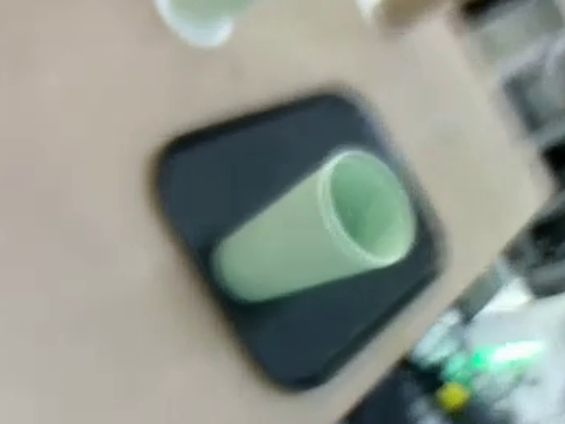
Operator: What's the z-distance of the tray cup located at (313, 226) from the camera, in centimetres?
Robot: Around 40.5 cm
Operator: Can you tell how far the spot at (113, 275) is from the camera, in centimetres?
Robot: Around 46.1 cm
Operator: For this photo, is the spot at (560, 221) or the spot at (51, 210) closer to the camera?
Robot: The spot at (51, 210)
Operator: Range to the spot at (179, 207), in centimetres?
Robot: Around 52.3 cm
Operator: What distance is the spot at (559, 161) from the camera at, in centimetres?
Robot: Around 246.2 cm
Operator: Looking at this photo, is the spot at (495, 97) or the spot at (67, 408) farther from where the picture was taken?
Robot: The spot at (495, 97)
